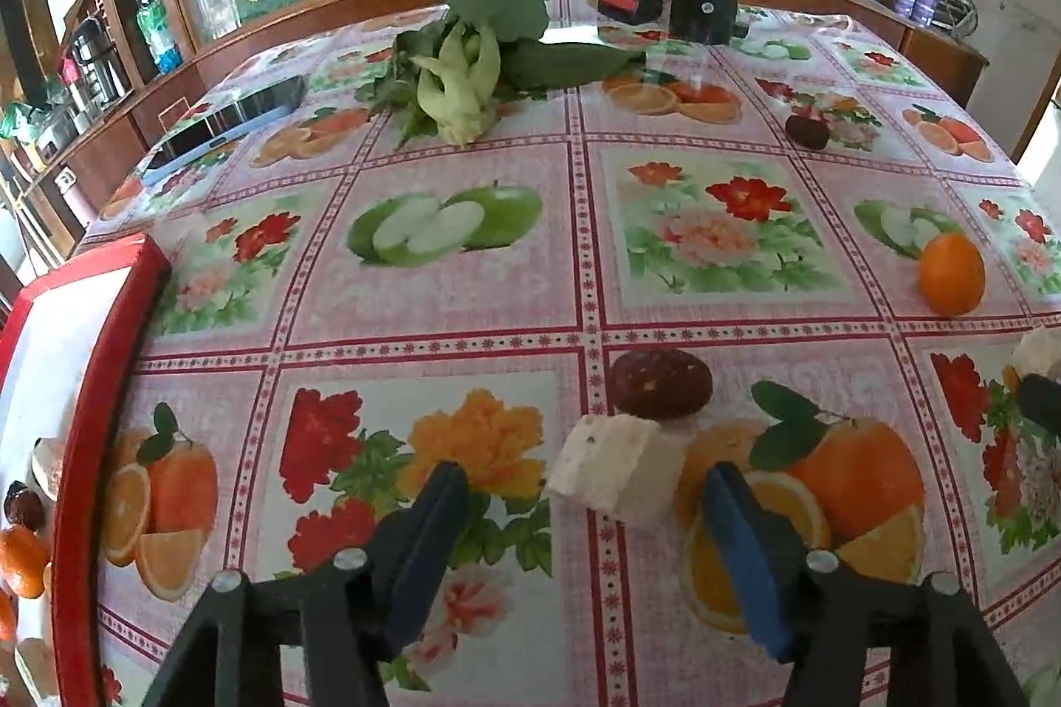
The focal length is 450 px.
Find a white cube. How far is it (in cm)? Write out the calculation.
Location: (613, 467)
Edges: (603, 514), (633, 415)
Size in pixels = sqrt((633 - 603)^2 + (514 - 415)^2) = 103 px
Physical size ≈ 2.4 cm
Distance from the camera = focal length * physical size / size in pixels = 450 * 2.4 / 103 = 10.5 cm
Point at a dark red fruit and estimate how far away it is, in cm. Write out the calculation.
Location: (660, 384)
Edges: (606, 384), (712, 384)
Size in pixels = 712 - 606 = 106 px
Physical size ≈ 3.0 cm
Distance from the camera = focal length * physical size / size in pixels = 450 * 3.0 / 106 = 12.7 cm
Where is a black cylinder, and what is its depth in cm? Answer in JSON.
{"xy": [706, 6], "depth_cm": 28.8}
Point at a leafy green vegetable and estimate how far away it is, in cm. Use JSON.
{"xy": [462, 57], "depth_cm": 20.8}
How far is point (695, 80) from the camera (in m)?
0.264
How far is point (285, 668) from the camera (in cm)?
8.6
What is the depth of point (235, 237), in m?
0.185
